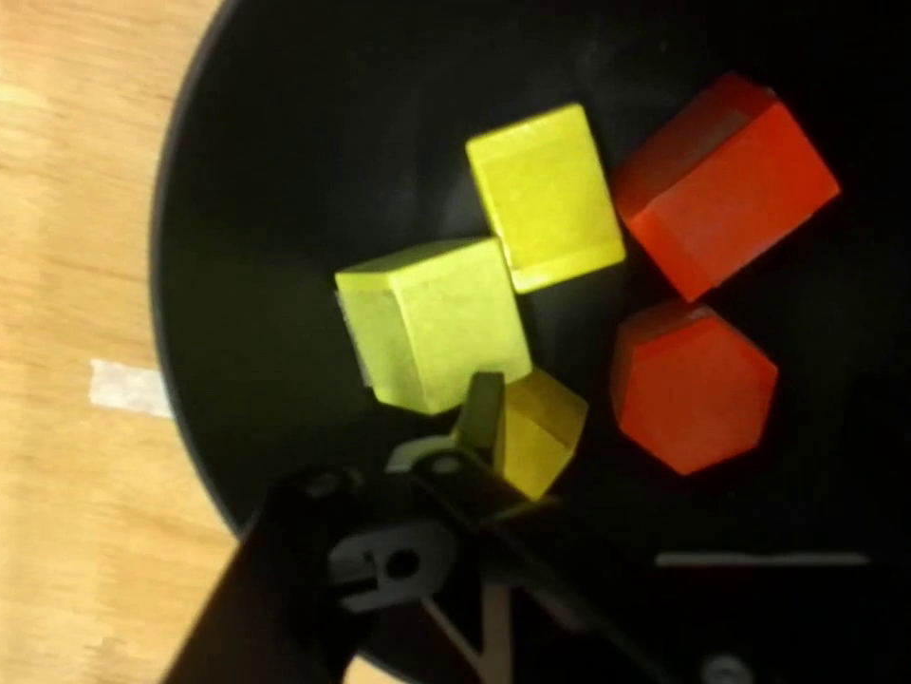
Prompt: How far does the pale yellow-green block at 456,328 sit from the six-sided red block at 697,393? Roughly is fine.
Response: 2 inches

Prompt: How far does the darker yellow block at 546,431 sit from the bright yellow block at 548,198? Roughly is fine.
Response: 2 inches

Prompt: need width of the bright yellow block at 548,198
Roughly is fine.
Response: 1 inch

